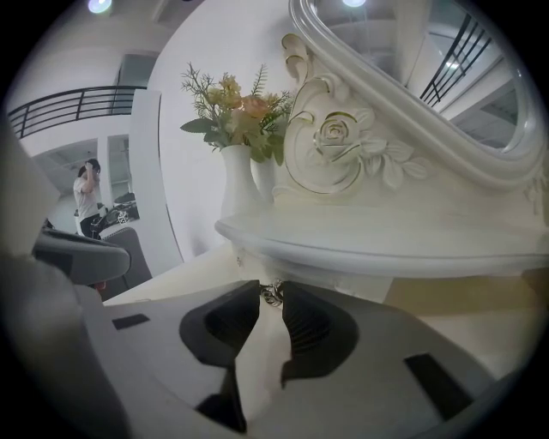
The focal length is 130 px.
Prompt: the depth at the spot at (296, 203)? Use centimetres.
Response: 21.5 centimetres

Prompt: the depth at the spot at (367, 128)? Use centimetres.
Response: 12.4 centimetres

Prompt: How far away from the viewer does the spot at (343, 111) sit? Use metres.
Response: 0.131 metres

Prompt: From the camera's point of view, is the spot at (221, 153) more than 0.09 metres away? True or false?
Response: true

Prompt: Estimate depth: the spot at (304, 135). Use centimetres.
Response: 17.1 centimetres

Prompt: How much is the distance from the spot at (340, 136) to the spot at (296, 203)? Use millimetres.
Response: 120 millimetres

